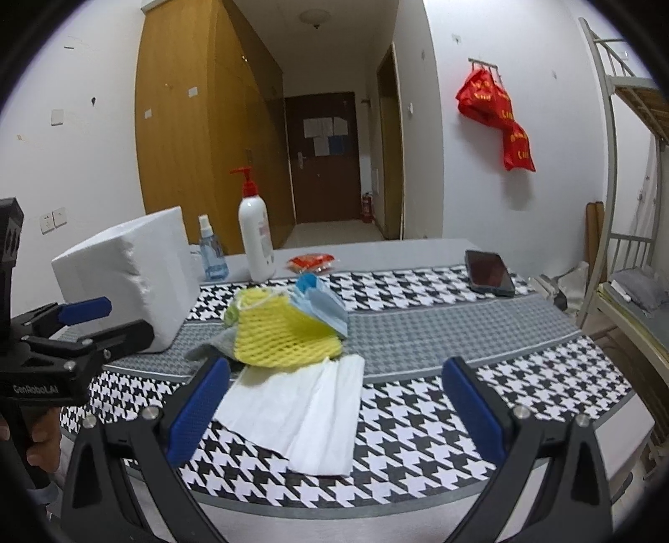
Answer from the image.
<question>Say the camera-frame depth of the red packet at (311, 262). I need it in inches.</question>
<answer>17.3 inches.</answer>
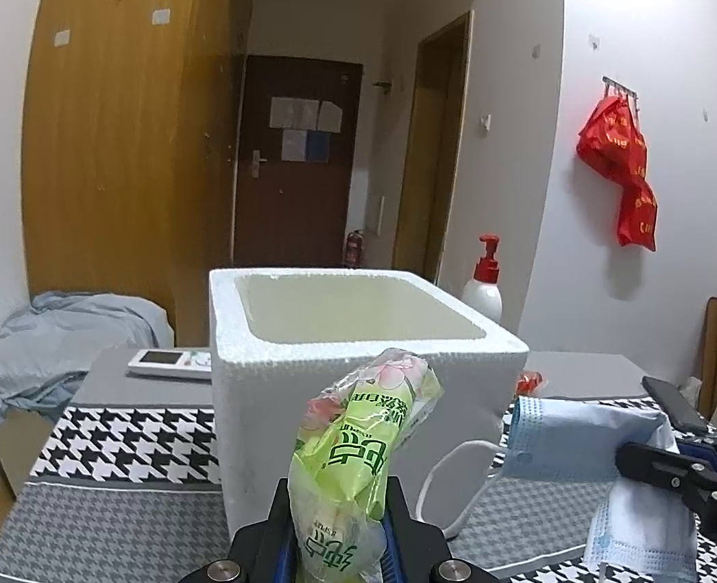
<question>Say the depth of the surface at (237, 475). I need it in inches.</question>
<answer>7.6 inches.</answer>
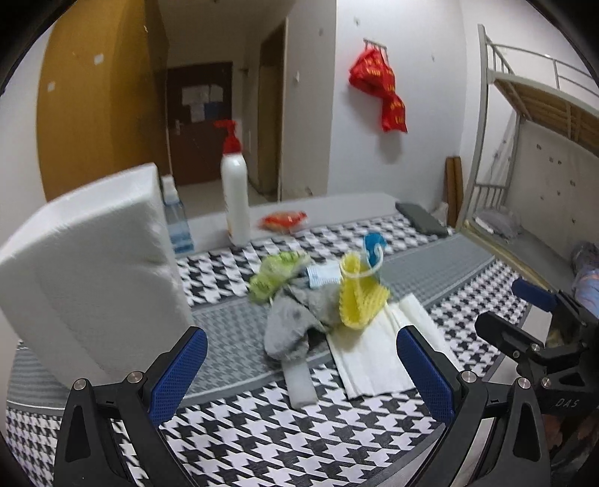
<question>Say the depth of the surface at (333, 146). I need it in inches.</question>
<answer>50.4 inches.</answer>
